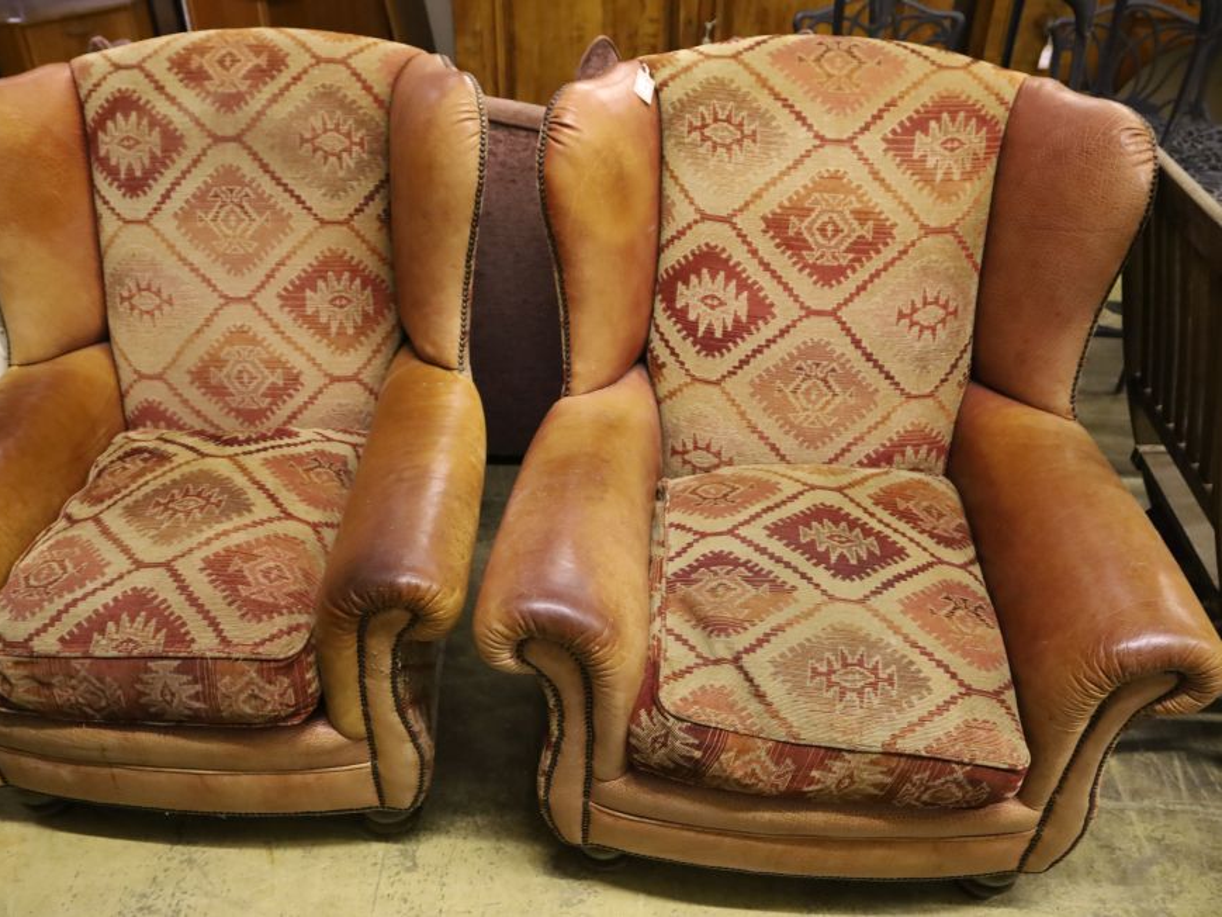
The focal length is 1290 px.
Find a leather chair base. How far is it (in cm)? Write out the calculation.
Location: (807, 850)
Opposite edges: (588, 837), (1018, 858)
Size in the image = √((1018 − 588)² + (858 − 837)²) = 431 px
True size ≈ 58.0 cm
Distance from the camera = focal length × true size / size in the image = 1290 × 58.0 / 431 = 173.6 cm
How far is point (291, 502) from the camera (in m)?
1.93
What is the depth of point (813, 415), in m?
1.95
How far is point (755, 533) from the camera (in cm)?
183.9
